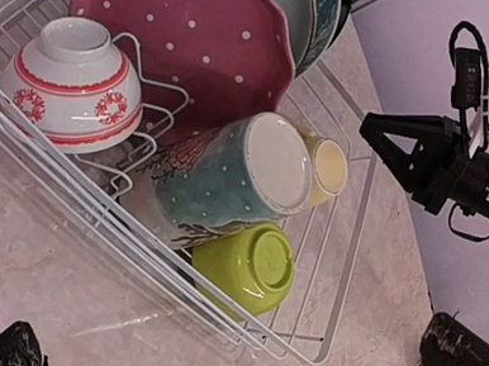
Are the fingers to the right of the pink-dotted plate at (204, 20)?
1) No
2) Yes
2
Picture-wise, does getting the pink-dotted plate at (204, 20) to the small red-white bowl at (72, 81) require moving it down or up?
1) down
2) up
1
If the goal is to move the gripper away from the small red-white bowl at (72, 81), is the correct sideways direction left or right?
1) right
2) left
1
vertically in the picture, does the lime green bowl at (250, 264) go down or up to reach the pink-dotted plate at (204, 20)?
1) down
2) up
2
